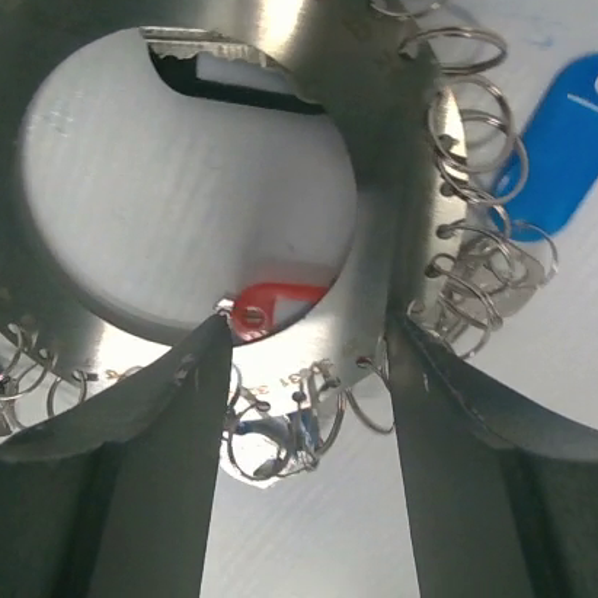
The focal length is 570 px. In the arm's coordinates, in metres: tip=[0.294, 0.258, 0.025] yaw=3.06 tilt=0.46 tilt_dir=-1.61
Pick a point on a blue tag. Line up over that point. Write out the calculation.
Blue tag: pixel (591, 106)
Going straight down, the gripper lands at: (309, 303)
Error right in the picture ≈ 0.068 m
Error up in the picture ≈ 0.054 m
Picture right, in the arm's axes = (cos(yaw), sin(yaw)) = (cos(3.06), sin(3.06)) = (-0.997, 0.082)
Picture up, in the arm's axes = (-sin(yaw), cos(yaw)) = (-0.082, -0.997)
Move = error right × picture right + error up × picture up = 0.068 × (-0.997, 0.082) + 0.054 × (-0.082, -0.997) = (-0.072, -0.048) m
Goal = tip + move = (0.294, 0.258) + (-0.072, -0.048) = (0.222, 0.210) m
Length of the move = √((-0.072)² + (-0.048)²) = 0.087 m
Lined up before the move (within 0.02 m)? 0.087 ≥ 0.02, so no
